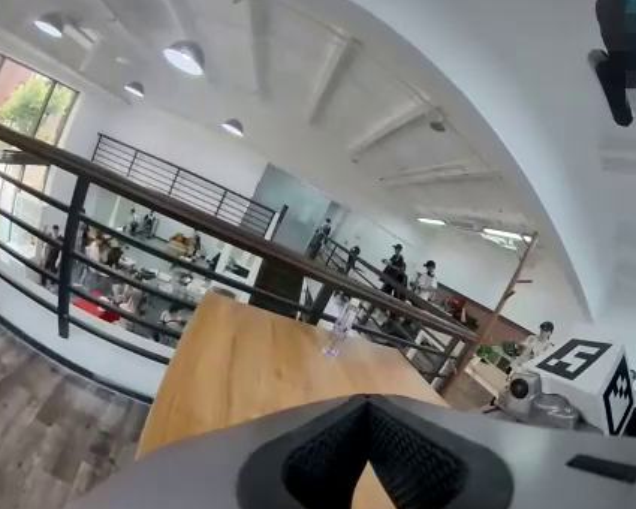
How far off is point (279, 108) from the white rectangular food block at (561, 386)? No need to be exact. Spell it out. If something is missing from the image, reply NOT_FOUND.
NOT_FOUND
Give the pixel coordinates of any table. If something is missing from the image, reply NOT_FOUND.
(253, 366)
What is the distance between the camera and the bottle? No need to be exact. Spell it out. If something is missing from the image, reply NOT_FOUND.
seventy-seven centimetres
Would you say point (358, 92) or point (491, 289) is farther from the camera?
point (491, 289)
